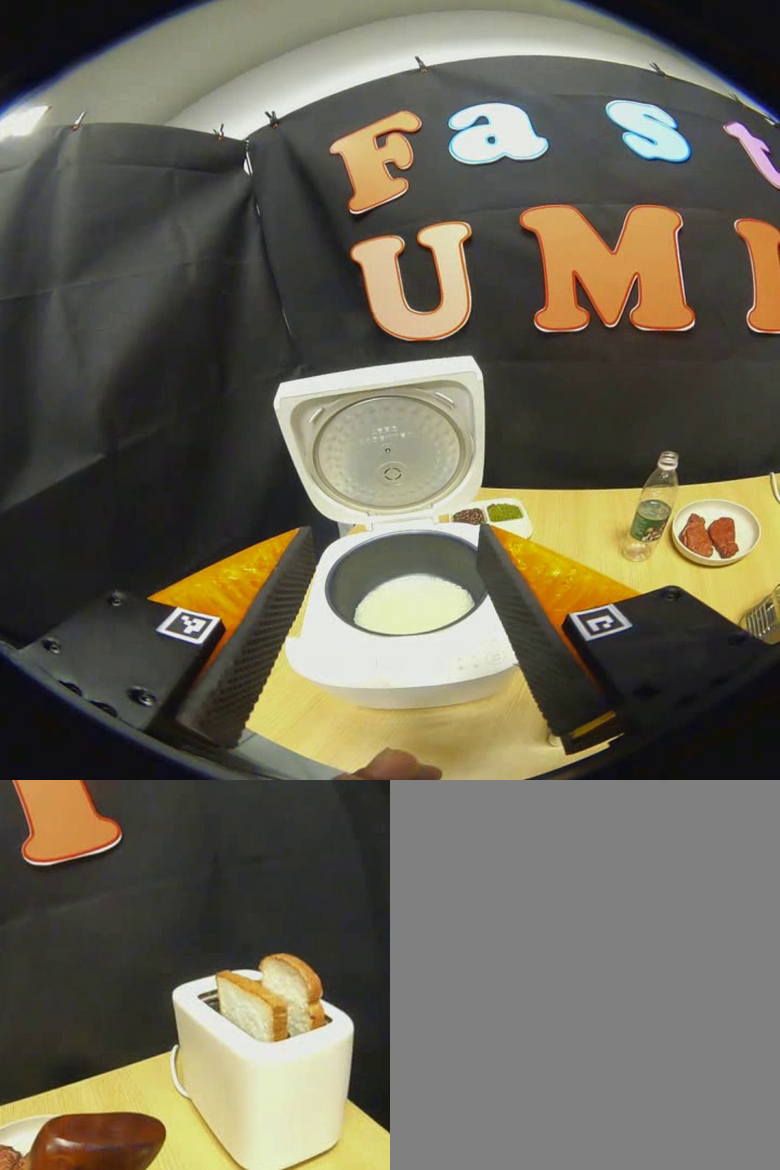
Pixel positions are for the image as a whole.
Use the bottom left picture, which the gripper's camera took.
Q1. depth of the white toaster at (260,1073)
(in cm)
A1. approximately 30.6 cm

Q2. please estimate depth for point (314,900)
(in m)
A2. approximately 0.742 m

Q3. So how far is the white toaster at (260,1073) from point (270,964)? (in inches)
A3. approximately 5.2 in

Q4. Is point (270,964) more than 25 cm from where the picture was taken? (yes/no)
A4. yes

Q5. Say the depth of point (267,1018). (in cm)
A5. approximately 33.3 cm

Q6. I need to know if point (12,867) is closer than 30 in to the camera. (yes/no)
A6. yes

